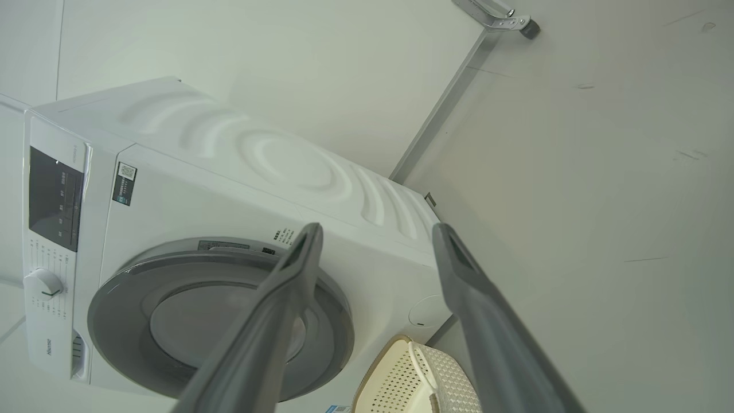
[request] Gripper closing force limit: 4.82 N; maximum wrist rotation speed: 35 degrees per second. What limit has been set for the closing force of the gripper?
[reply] The closing force of the gripper is limited to 4.82 N.
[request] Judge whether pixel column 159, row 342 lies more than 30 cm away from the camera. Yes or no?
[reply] Yes.
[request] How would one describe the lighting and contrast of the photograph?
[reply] Dim, with low, hazy contrast.
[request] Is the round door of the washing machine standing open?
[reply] No, the round door is closed.
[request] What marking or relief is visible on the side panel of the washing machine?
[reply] The side panel bears embossed concentric, curved ridges.
